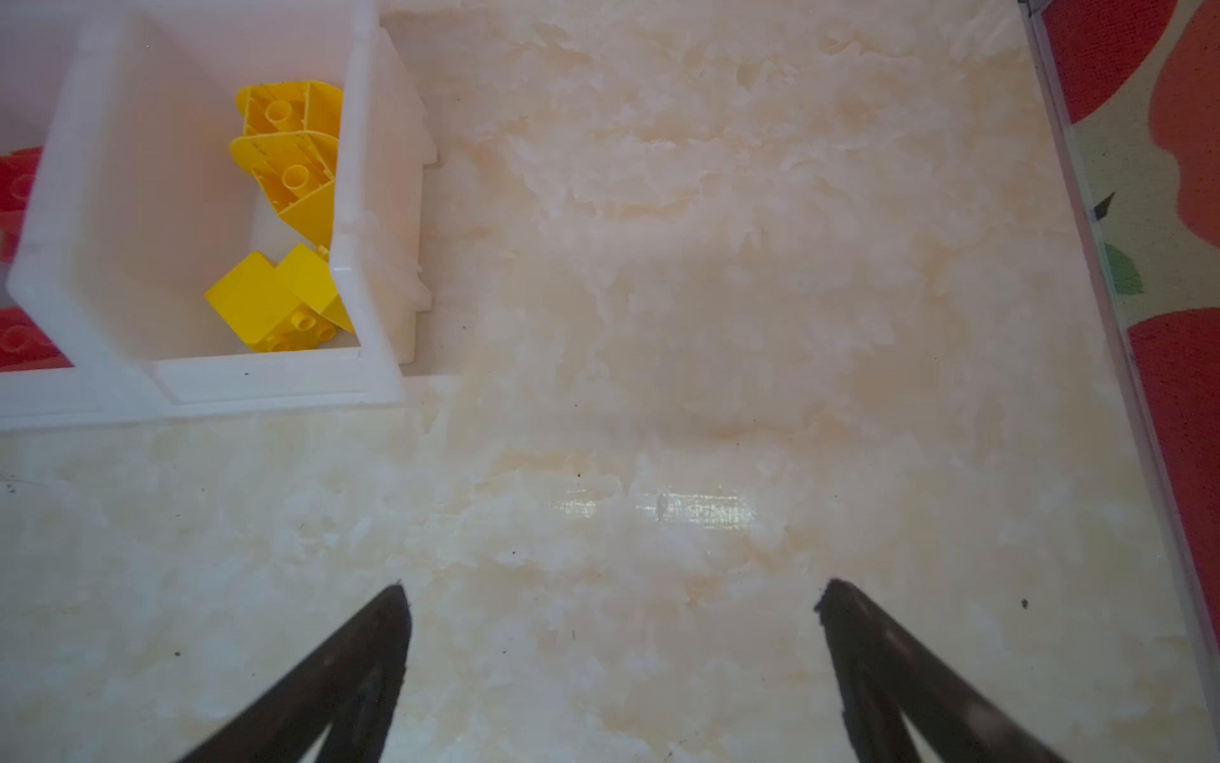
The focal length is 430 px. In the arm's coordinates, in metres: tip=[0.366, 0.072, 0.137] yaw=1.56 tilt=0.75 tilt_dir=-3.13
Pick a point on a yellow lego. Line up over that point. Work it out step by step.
Yellow lego: at (273, 322)
Going straight down, the gripper lands at: (613, 546)
Offset right in the picture ≈ -0.162 m
Offset up in the picture ≈ 0.097 m
Picture right, in the arm's axes = (cos(yaw), sin(yaw)) = (cos(1.56), sin(1.56)) = (0.011, 1.000)
Picture up, in the arm's axes = (-sin(yaw), cos(yaw)) = (-1.000, 0.011)
Move = offset right × picture right + offset up × picture up = -0.162 × (0.011, 1.000) + 0.097 × (-1.000, 0.011) = (-0.099, -0.161) m
New position = tip + move = (0.366, 0.072) + (-0.099, -0.161) = (0.267, -0.089) m
Length of the move = √((-0.099)² + (-0.161)²) = 0.189 m
Lined up before moving (within 0.02 m)? 0.189 ≥ 0.02, so no
